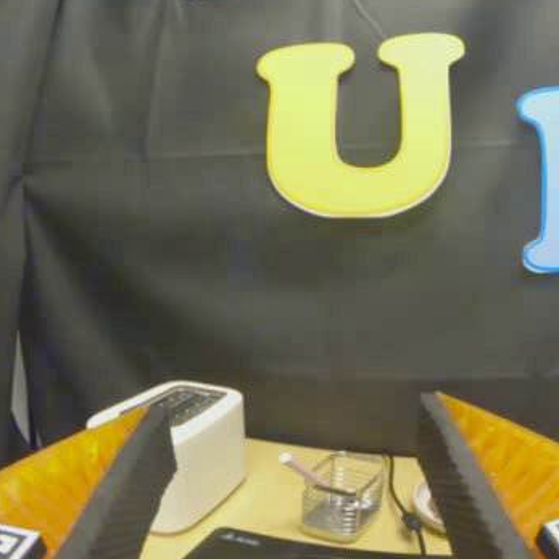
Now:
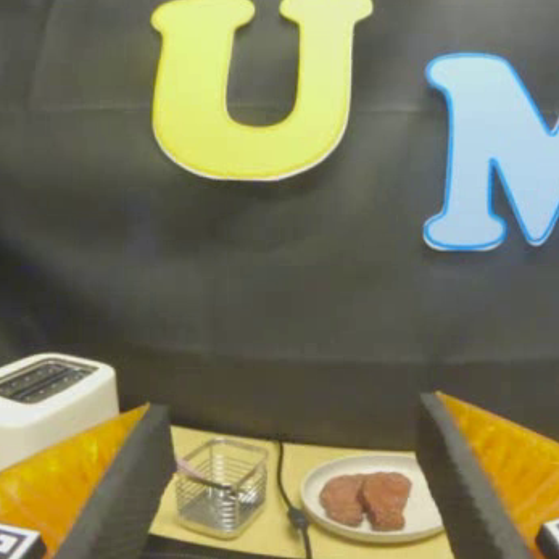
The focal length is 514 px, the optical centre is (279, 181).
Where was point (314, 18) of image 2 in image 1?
[411, 62]
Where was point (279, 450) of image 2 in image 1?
[390, 461]
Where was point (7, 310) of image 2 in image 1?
[130, 342]
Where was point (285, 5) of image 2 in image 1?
[383, 50]
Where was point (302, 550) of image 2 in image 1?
[416, 547]
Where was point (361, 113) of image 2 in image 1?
[461, 149]
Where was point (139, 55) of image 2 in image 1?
[247, 103]
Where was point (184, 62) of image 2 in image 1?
[292, 108]
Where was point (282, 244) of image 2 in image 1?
[395, 273]
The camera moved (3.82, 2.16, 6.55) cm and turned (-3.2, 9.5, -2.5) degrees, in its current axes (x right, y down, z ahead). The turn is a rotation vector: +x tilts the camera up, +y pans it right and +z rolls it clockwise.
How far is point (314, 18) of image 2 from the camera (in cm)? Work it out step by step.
Same point in image 1: (411, 62)
Lens distortion: too large to triangulate
Depth ≈ 76.9 cm
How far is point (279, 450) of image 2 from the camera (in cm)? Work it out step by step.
Same point in image 1: (390, 461)
Lens distortion: too large to triangulate
Depth ≈ 69.3 cm
